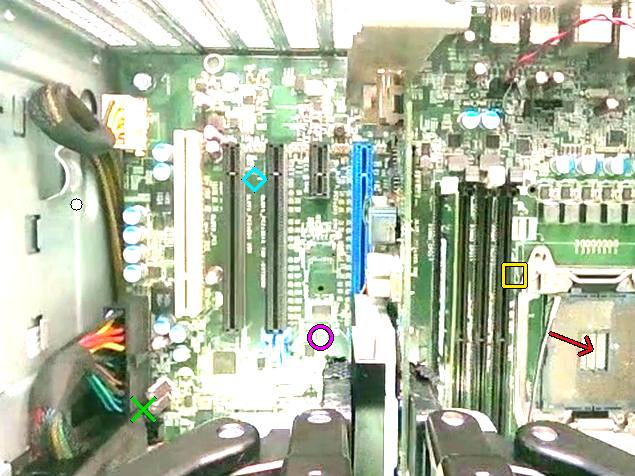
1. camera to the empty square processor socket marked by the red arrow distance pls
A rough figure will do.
Approximately 25 cm.
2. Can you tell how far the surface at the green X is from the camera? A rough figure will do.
The depth is 26 cm.
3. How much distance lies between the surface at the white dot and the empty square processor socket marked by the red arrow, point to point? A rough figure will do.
Straight line: 25 cm.
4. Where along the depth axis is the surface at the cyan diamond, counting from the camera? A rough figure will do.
Its depth is about 25 cm.
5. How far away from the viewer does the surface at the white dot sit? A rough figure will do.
Somewhere near 23 cm.
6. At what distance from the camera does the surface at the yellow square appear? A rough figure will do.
The surface at the yellow square sits about 25 cm away.
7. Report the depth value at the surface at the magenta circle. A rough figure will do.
Approximately 26 cm.
